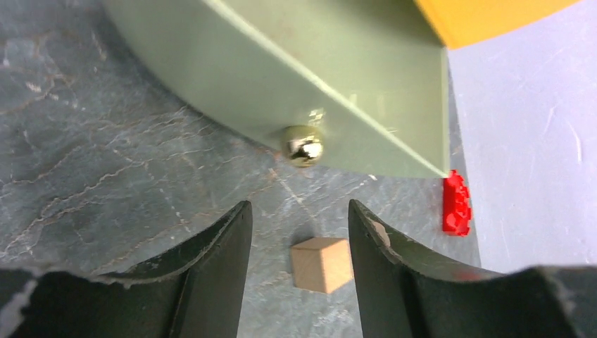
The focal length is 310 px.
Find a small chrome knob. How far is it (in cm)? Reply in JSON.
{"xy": [301, 137], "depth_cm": 14.8}
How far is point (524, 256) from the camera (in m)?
0.56
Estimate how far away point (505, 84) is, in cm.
54.7
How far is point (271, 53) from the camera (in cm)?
9.8
